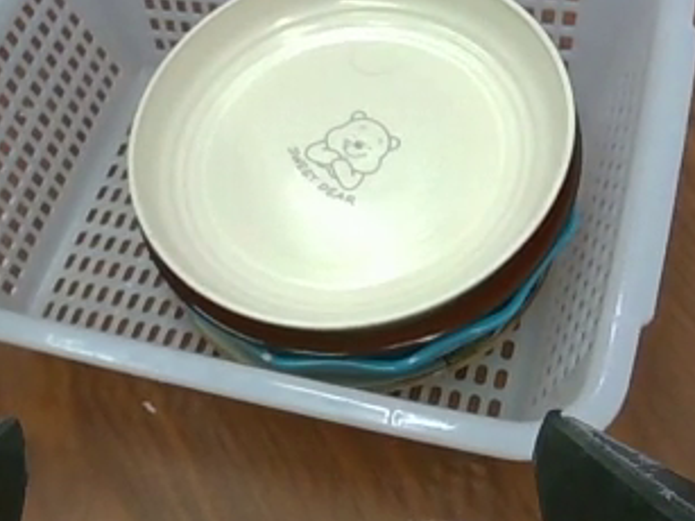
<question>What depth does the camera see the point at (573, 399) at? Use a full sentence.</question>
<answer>The camera is separated from the point at (573, 399) by 0.321 m.</answer>
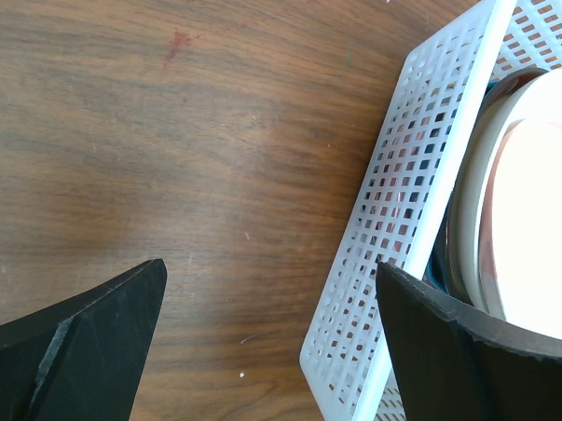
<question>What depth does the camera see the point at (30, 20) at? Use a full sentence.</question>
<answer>The camera is separated from the point at (30, 20) by 0.175 m.</answer>
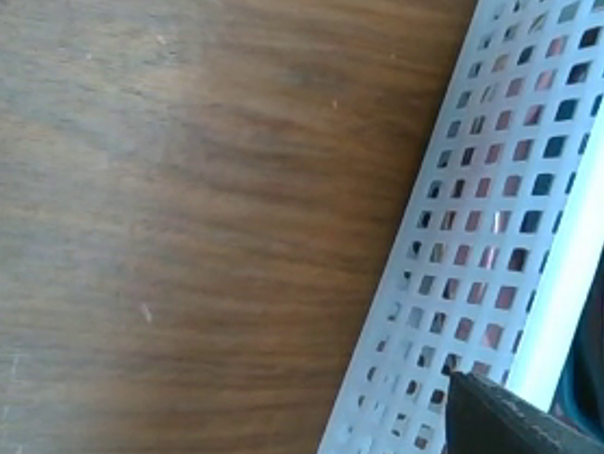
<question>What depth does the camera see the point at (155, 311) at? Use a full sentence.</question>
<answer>The camera is separated from the point at (155, 311) by 0.249 m.</answer>
